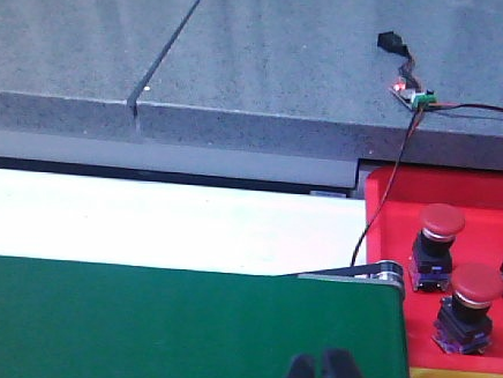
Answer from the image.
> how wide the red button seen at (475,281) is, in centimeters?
3.5 cm
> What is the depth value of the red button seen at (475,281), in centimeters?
40.9 cm
